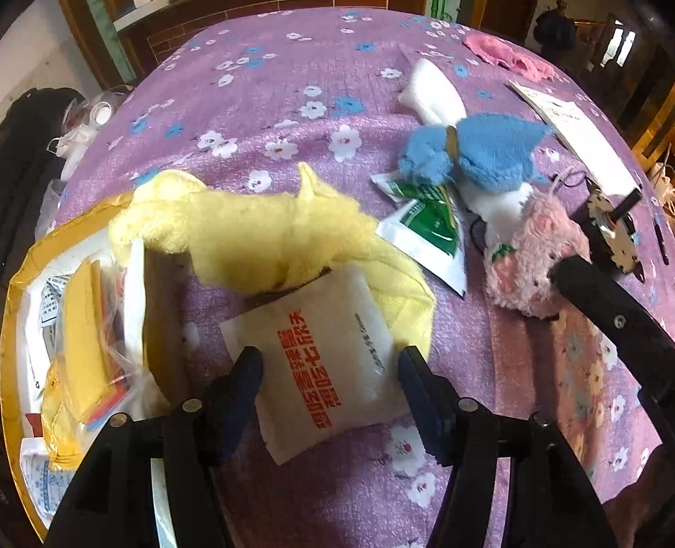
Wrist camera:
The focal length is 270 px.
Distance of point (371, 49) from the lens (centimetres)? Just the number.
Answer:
24.3
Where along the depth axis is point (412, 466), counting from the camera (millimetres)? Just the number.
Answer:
98
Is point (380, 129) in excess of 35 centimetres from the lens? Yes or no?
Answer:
no
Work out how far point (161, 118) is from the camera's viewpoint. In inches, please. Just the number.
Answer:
7.5
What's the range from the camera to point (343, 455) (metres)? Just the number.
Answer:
0.102
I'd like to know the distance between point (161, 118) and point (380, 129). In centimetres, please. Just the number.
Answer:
20.9
